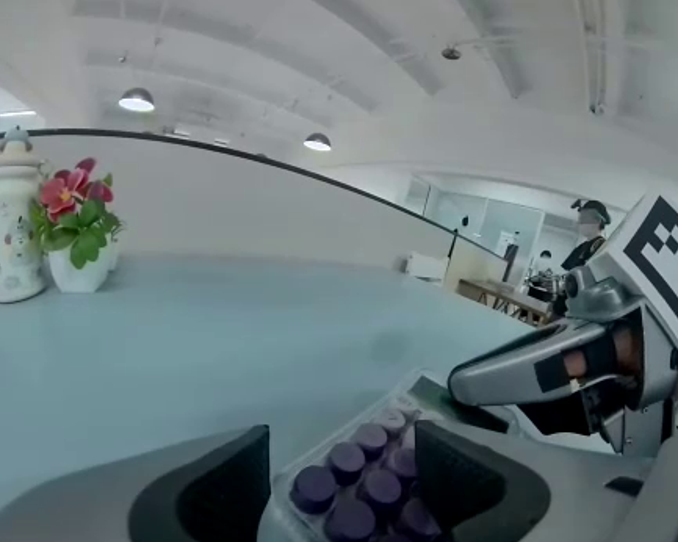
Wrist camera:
depth from camera for the surface at (x=379, y=179)
Answer:
4.65 metres
Which is the closer of the two, the surface at (x=160, y=256) or the surface at (x=406, y=141)?
Answer:
the surface at (x=160, y=256)
Tell me the distance from the viewpoint to the surface at (x=473, y=158).
Answer:
3.24 metres
How far does the camera sit from the surface at (x=141, y=393)?
Answer:
0.12 metres
The surface at (x=238, y=345) and the surface at (x=395, y=173): how much farther off is the second one?
Answer:
4.19 metres
How far is the surface at (x=379, y=179) located from the surface at (x=141, y=393)?
Answer:
5.01 metres
